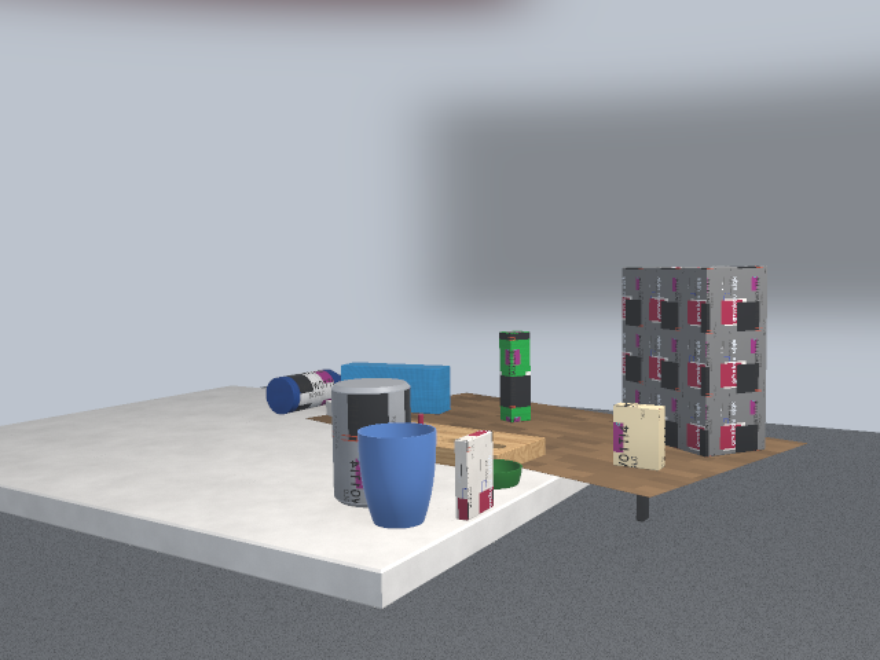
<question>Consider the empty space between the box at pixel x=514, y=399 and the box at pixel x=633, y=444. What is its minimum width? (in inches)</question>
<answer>Roughly 10.0 inches</answer>
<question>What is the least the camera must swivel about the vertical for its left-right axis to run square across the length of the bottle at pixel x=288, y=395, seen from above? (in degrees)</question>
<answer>Roughly 32°</answer>
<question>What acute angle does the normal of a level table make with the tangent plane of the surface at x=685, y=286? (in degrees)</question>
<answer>Roughly 0°</answer>
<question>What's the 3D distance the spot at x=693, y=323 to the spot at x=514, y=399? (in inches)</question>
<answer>Roughly 11.8 inches</answer>
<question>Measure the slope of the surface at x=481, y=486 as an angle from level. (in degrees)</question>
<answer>Roughly 90°</answer>
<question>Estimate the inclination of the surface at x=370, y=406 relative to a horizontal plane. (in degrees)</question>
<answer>Roughly 90°</answer>
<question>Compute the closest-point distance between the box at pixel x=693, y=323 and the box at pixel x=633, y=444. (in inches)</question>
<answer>Roughly 2.7 inches</answer>
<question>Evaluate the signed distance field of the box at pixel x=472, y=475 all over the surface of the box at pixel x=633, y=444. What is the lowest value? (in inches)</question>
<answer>Roughly 7.9 inches</answer>
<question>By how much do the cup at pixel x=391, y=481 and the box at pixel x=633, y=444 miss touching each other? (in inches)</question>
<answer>Roughly 10.0 inches</answer>
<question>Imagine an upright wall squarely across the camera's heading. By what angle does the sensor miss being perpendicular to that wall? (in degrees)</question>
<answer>Roughly 86°</answer>
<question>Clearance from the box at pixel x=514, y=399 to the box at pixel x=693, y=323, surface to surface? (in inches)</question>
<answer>Roughly 5.6 inches</answer>
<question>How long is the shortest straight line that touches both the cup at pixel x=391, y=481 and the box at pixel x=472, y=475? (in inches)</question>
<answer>Roughly 0.6 inches</answer>
